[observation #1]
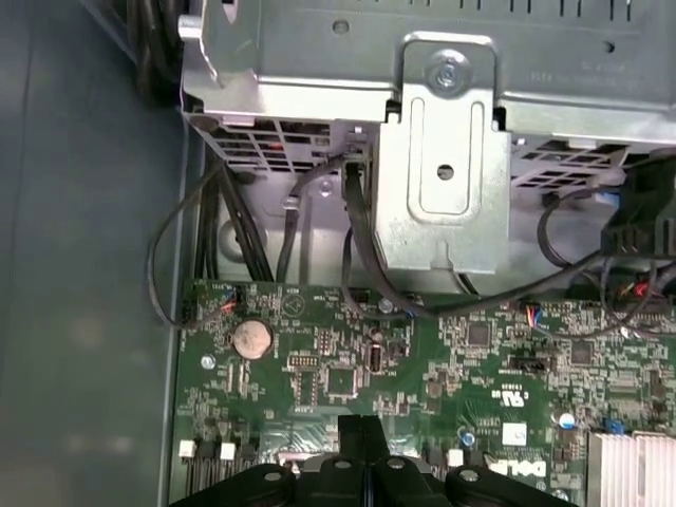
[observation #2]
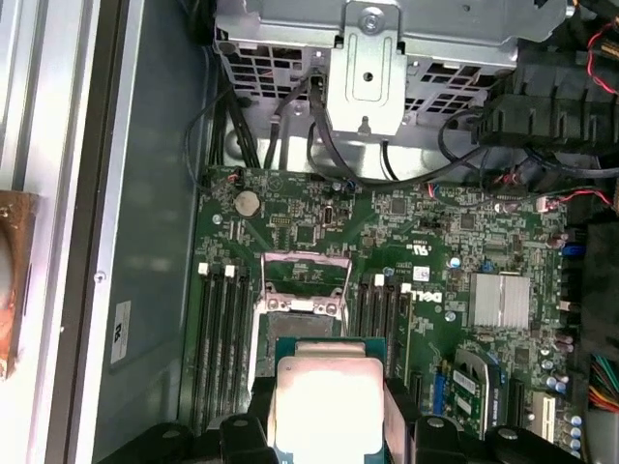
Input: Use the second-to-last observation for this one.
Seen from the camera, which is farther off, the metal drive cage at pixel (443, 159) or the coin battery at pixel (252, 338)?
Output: the coin battery
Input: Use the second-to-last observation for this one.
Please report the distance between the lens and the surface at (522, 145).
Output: approx. 0.164 m
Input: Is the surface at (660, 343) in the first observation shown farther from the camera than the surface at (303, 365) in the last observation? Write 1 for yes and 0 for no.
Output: 1
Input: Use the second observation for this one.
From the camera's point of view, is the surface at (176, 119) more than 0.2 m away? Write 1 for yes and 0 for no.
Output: 1
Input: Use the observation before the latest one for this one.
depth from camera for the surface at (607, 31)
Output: approx. 0.153 m
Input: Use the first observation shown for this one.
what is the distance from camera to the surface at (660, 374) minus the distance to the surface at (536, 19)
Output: approx. 0.077 m
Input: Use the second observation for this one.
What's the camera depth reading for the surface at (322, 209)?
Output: approx. 0.313 m
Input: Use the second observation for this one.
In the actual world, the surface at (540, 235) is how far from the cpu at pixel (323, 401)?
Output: approx. 0.258 m
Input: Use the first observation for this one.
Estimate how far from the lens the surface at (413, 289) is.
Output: approx. 0.238 m
